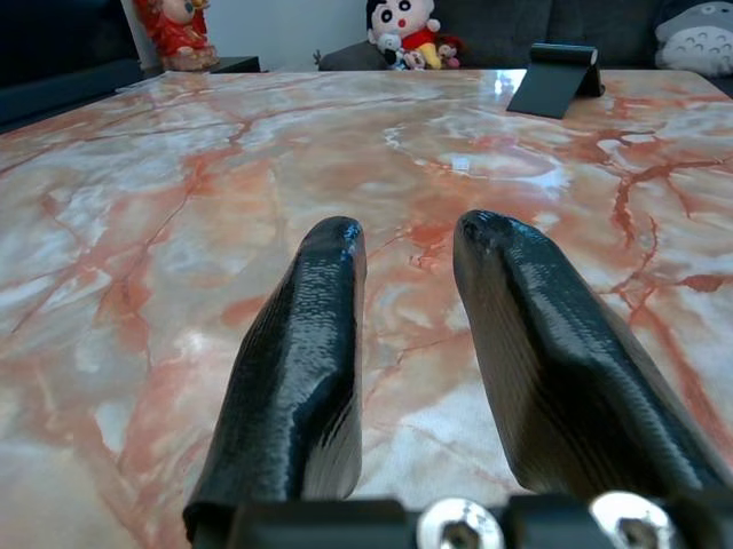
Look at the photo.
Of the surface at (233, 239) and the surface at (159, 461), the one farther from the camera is the surface at (233, 239).
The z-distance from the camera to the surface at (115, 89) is 33.0 inches.
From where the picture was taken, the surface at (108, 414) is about 7.9 inches away.
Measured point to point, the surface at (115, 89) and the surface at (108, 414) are 32.1 inches apart.
